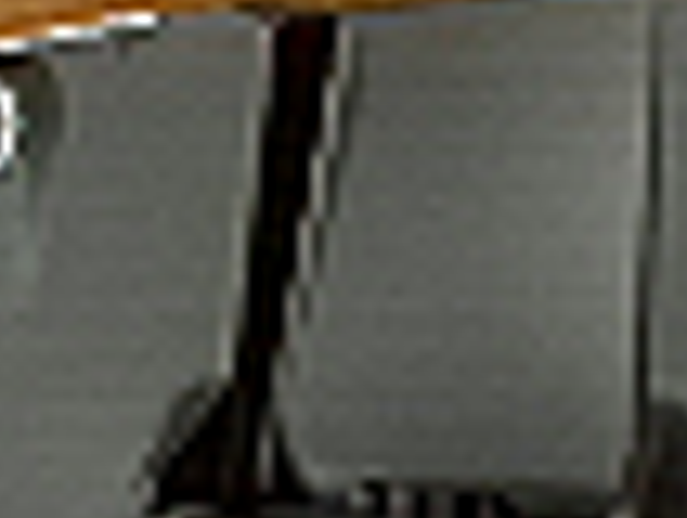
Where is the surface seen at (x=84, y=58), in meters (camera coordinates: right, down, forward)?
(-0.132, -0.105, 0.628)

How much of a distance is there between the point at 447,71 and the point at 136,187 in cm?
16.2

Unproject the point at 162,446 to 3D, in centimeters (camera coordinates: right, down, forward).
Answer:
(-7.9, 8.4, 54.3)

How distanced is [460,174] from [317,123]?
0.084m

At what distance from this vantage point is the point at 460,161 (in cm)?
54.5

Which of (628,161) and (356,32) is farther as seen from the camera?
(356,32)

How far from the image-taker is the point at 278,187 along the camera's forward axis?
1.840 feet

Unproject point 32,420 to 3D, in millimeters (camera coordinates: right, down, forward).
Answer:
(-148, 78, 594)

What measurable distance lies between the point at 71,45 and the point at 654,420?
0.372 meters

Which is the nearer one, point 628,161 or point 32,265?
point 628,161

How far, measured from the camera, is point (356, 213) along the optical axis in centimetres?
56.4

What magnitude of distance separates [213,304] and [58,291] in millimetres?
97

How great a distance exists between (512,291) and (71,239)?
0.752 feet

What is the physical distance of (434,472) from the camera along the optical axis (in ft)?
1.642

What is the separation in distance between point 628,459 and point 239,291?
0.634 feet

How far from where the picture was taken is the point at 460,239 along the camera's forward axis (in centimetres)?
53.1

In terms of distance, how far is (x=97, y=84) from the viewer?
0.618 meters

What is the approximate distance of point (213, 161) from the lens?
22.31 inches

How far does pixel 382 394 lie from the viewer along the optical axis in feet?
1.726

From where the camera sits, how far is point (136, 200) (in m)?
0.587
